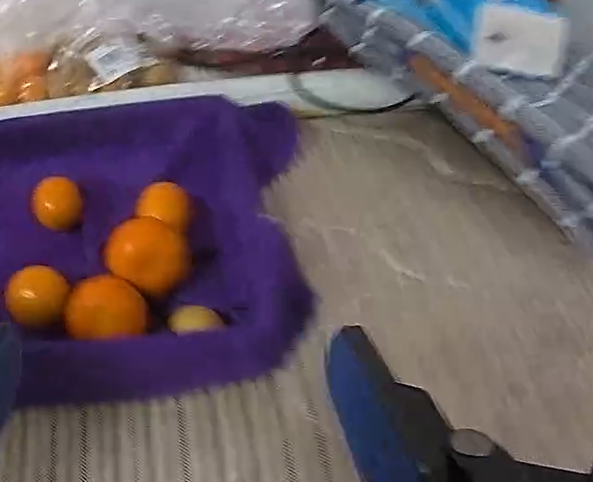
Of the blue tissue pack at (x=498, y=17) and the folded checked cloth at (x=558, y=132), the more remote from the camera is the blue tissue pack.
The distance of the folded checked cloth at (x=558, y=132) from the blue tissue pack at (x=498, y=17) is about 13 centimetres.
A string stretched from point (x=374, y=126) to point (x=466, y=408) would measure 24 centimetres.
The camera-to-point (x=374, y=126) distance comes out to 43 centimetres.
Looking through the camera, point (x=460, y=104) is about 37 centimetres away.
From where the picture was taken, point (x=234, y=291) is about 29 centimetres away.
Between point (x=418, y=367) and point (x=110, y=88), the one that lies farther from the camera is point (x=110, y=88).
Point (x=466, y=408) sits 26 centimetres from the camera.
